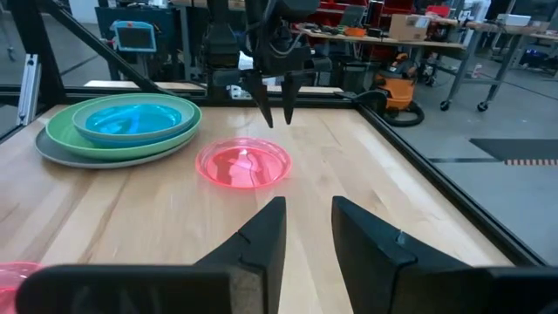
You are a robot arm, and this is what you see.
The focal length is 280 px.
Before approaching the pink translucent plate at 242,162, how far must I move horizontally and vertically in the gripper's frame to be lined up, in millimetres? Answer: It's 74 mm left and 119 mm down in the gripper's frame.
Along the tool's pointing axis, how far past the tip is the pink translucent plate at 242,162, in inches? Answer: Looks like 14.0 in.
